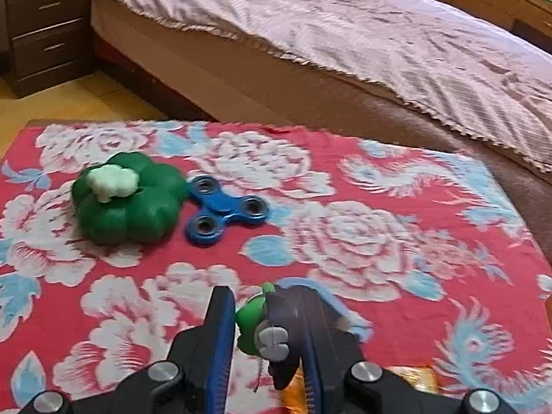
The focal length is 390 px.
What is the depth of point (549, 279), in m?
0.32
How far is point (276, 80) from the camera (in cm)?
96.4
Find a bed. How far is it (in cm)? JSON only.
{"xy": [337, 36], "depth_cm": 93.8}
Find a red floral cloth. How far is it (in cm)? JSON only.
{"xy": [400, 237], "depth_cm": 32.9}
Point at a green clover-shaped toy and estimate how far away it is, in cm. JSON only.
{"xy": [127, 206], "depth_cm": 26.6}
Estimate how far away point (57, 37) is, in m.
1.35
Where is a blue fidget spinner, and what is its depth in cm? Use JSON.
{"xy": [227, 216], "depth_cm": 30.4}
